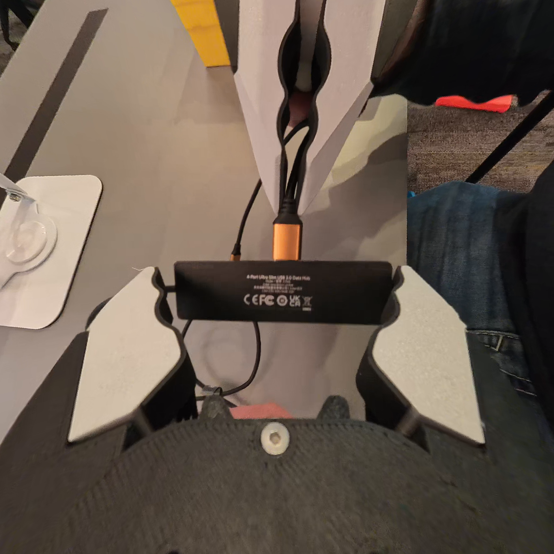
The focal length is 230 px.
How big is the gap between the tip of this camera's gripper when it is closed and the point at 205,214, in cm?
19.8

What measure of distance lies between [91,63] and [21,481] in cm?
65.2

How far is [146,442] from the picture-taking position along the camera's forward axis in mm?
48

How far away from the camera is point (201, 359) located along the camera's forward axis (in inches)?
9.94

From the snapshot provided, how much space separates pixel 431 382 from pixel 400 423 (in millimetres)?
14

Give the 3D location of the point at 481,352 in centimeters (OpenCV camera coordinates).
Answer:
(6.3, 2.3, 7.2)

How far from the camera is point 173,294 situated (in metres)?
0.278

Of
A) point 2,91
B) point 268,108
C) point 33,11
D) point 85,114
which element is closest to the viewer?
point 268,108

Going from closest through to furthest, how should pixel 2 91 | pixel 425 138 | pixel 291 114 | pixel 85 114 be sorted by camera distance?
pixel 291 114 < pixel 85 114 < pixel 2 91 < pixel 425 138

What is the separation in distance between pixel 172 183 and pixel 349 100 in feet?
0.950

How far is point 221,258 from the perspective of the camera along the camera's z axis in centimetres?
28.2

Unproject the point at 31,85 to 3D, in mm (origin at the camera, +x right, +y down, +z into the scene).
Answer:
(-468, -364, 442)

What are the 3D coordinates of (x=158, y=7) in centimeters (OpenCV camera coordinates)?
(-22.8, -51.6, 44.6)

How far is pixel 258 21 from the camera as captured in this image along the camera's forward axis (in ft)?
0.332

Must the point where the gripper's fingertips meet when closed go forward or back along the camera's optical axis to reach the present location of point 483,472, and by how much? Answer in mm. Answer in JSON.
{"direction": "back", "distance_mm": 96}

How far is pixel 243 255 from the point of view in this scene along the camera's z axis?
27.9 centimetres

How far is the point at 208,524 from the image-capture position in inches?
1.52

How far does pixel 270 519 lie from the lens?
0.128 ft

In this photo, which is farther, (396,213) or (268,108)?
(396,213)

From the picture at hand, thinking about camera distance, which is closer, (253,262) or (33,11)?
(253,262)

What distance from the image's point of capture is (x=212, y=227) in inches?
11.64

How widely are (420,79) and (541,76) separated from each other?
0.348 feet

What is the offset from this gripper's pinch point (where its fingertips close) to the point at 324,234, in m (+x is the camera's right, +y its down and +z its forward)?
(0.055, -0.039, 0.127)

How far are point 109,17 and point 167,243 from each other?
1.770 feet

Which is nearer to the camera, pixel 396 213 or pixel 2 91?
pixel 396 213

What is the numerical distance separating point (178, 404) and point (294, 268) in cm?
7.2

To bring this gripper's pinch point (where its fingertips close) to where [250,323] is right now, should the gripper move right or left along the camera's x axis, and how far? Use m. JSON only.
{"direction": "left", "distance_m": 0.029}
